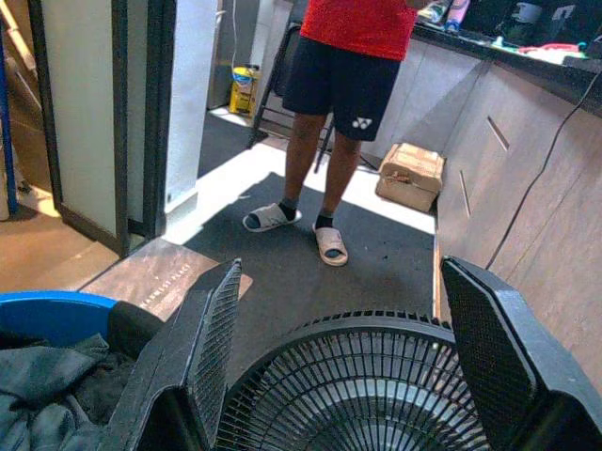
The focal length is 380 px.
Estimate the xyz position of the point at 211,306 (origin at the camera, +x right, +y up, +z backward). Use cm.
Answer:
(-2.0, -1.9, -8.4)

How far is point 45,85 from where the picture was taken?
3.330 ft

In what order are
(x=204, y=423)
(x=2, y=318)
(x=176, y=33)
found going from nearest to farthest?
(x=204, y=423), (x=2, y=318), (x=176, y=33)

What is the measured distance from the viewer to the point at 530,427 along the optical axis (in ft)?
0.227

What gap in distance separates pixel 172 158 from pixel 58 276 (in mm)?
459

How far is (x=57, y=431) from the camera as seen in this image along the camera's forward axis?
0.323 metres

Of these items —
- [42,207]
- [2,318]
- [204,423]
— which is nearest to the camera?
[204,423]

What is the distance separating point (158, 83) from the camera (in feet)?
3.284

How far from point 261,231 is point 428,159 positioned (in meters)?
1.029

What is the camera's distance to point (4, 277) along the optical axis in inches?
39.66

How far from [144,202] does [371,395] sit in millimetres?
1037

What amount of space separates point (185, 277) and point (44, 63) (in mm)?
685

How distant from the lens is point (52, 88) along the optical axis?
101.6cm

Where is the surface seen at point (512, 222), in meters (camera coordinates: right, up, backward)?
(0.512, 0.000, -0.918)

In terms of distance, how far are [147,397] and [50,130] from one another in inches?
49.27

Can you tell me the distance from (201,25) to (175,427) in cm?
118.4

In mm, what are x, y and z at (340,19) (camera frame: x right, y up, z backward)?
(110, 577, -1072)

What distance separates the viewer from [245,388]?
1.101 ft

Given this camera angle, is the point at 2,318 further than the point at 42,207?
No

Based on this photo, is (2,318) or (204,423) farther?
(2,318)

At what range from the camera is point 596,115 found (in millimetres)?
706

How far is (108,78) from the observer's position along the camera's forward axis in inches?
36.34

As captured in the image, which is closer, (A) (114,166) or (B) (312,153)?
(A) (114,166)
